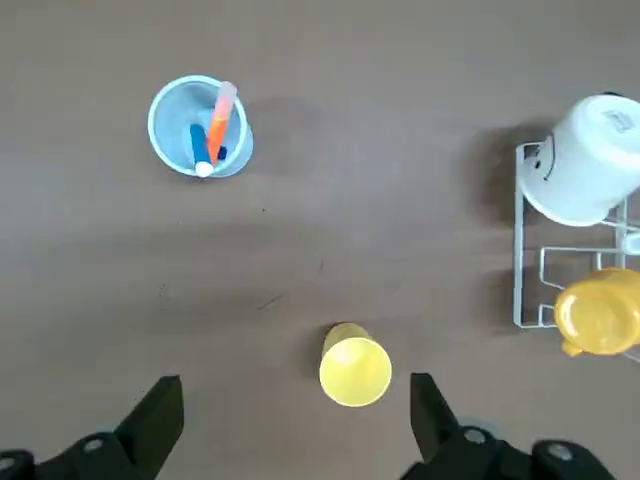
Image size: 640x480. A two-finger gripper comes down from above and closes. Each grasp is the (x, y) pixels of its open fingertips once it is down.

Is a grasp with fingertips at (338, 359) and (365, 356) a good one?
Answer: No

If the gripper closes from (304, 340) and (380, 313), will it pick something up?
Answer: No

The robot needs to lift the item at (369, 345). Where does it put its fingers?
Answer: [[313, 367], [389, 344]]

